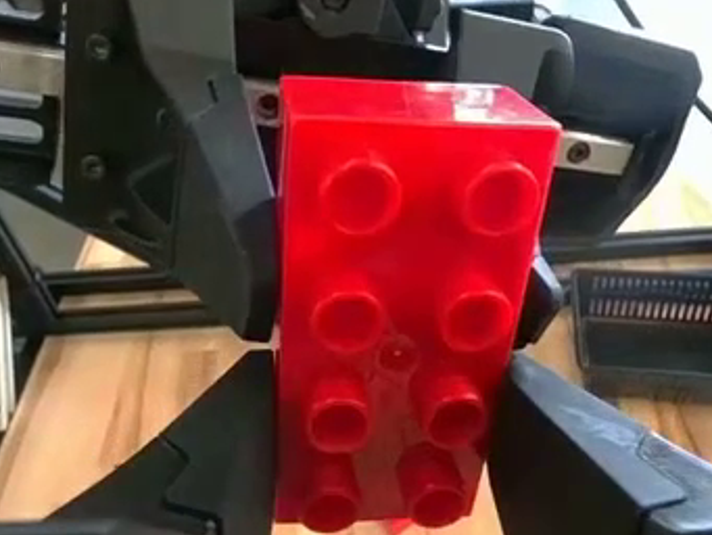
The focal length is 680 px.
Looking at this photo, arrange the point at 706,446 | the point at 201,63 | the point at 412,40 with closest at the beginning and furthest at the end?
the point at 201,63 → the point at 412,40 → the point at 706,446

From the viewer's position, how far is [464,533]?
50.2 cm

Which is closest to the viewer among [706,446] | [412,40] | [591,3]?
[412,40]

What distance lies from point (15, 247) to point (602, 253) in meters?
0.559

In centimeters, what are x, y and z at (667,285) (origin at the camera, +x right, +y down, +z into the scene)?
(27.5, 1.6, 61.1)

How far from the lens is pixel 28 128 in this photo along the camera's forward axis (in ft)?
0.499

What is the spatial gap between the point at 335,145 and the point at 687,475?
0.162ft

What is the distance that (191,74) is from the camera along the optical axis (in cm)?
11.3

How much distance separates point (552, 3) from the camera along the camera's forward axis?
2887 mm

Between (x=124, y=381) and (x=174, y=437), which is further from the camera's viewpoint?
(x=124, y=381)

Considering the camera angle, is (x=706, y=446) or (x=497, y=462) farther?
(x=706, y=446)

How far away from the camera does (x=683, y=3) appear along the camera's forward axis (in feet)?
9.682

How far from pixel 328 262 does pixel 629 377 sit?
1.700ft

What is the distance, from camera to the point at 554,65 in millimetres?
147

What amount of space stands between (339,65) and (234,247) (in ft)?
0.259

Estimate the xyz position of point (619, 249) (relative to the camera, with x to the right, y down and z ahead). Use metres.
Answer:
(0.258, -0.017, 0.677)

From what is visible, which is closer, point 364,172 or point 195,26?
point 364,172

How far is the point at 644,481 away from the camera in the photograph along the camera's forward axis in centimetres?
6.6

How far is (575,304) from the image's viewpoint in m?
0.609

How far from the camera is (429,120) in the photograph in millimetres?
75

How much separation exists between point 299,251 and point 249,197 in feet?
0.060

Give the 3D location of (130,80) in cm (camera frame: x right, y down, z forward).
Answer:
(-4.4, -3.6, 13.0)

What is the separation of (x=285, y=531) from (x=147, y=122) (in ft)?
1.458
